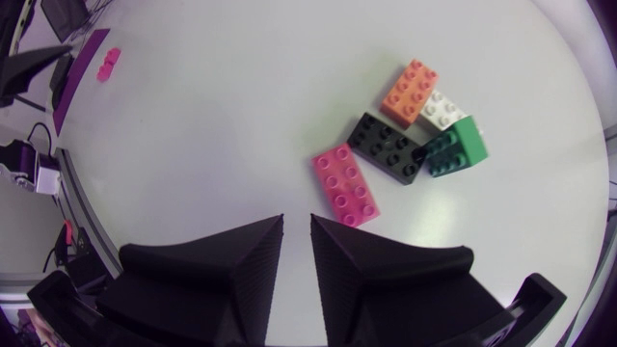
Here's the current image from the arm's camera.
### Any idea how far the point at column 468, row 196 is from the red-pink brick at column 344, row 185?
12 cm.

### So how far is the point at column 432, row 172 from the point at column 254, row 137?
16 cm.

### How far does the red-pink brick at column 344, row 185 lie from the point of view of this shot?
16 cm.

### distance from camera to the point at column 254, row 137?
20 cm.

